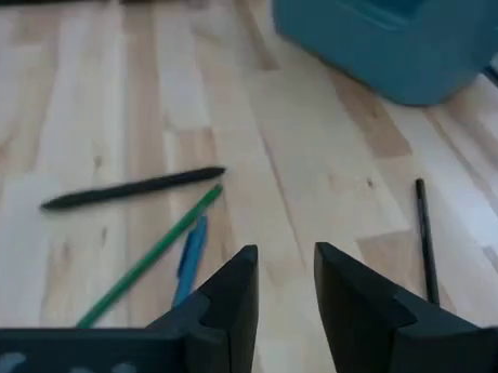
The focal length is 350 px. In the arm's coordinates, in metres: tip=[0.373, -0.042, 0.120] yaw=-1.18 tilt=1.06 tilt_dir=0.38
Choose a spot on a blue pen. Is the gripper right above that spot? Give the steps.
Blue pen: pixel (192, 252)
Going straight down, the gripper lands at: (267, 372)
Offset right in the picture ~ -0.052 m
Offset up in the picture ~ 0.076 m
Picture right, in the arm's axes = (cos(yaw), sin(yaw)) = (cos(-1.18), sin(-1.18)) = (0.381, -0.925)
Picture up, in the arm's axes = (-sin(yaw), cos(yaw)) = (0.925, 0.381)
Move = offset right * picture right + offset up * picture up = -0.052 * (0.381, -0.925) + 0.076 * (0.925, 0.381) = (0.050, 0.077) m
Target = tip + move = (0.373, -0.042) + (0.050, 0.077) = (0.423, 0.035) m
Length of the move = sqrt(0.050**2 + 0.077**2) = 0.092 m
Lined up (within 0.02 m)? 0.092 >= 0.02, so no
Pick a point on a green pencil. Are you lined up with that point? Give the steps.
Green pencil: pixel (115, 292)
Going straight down, the gripper lands at: (267, 372)
Offset right in the picture ~ -0.100 m
Offset up in the picture ~ 0.047 m
Picture right, in the arm's axes = (cos(yaw), sin(yaw)) = (cos(-1.18), sin(-1.18)) = (0.381, -0.925)
Picture up, in the arm's axes = (-sin(yaw), cos(yaw)) = (0.925, 0.381)
Move = offset right * picture right + offset up * picture up = -0.100 * (0.381, -0.925) + 0.047 * (0.925, 0.381) = (0.005, 0.110) m
Target = tip + move = (0.373, -0.042) + (0.005, 0.110) = (0.378, 0.068) m
Length of the move = sqrt(0.005**2 + 0.110**2) = 0.110 m
Lined up (within 0.02 m)? 0.110 >= 0.02, so no
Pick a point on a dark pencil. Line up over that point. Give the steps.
Dark pencil: pixel (93, 196)
Going straight down, the gripper lands at: (267, 372)
Offset right in the picture ~ -0.134 m
Offset up in the picture ~ 0.123 m
Picture right, in the arm's axes = (cos(yaw), sin(yaw)) = (cos(-1.18), sin(-1.18)) = (0.381, -0.925)
Picture up, in the arm's axes = (-sin(yaw), cos(yaw)) = (0.925, 0.381)
Move = offset right * picture right + offset up * picture up = -0.134 * (0.381, -0.925) + 0.123 * (0.925, 0.381) = (0.063, 0.171) m
Target = tip + move = (0.373, -0.042) + (0.063, 0.171) = (0.436, 0.129) m
Length of the move = sqrt(0.063**2 + 0.171**2) = 0.182 m
Lined up before the move (within 0.02 m)? 0.182 >= 0.02, so no
